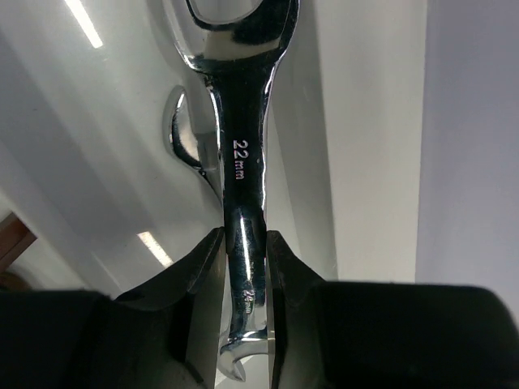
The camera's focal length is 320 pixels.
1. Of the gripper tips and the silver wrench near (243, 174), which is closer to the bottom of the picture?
the gripper tips
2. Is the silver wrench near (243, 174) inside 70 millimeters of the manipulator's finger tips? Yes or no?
yes
